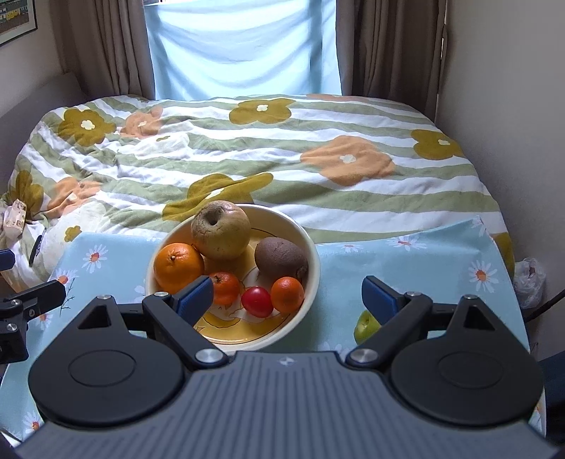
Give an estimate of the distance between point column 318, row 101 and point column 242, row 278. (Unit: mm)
About 969 mm
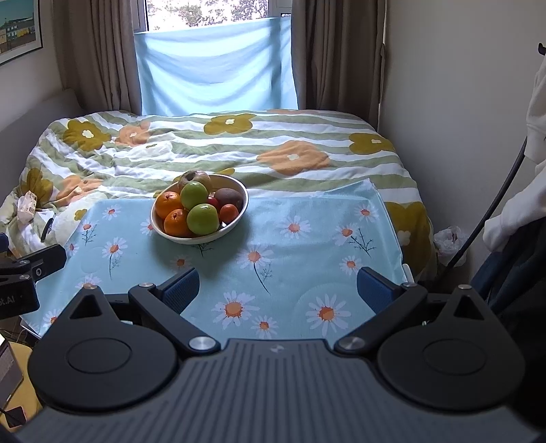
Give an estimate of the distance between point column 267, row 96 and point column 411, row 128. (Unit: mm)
About 989 mm
